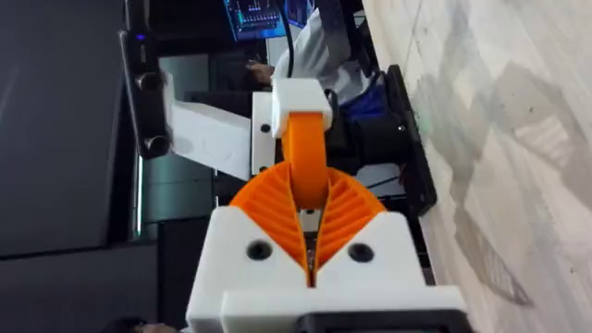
Q1. Which is the closer of the two, the spot at (32,222) or the spot at (530,195)?
1. the spot at (530,195)
2. the spot at (32,222)
A1. 1. the spot at (530,195)

Q2. Where along the depth axis is the spot at (96,190), counting from the camera?
1. 4.1 meters
2. 2.2 meters
3. 1.2 meters
A2. 2. 2.2 meters

Q3. Can you tell me which is farther away, the spot at (117,298) or the spot at (286,265)?
1. the spot at (117,298)
2. the spot at (286,265)
A3. 1. the spot at (117,298)

Q4. Of the spot at (455,140) and the spot at (99,67), which lies nearer to the camera?
1. the spot at (99,67)
2. the spot at (455,140)
A4. 2. the spot at (455,140)

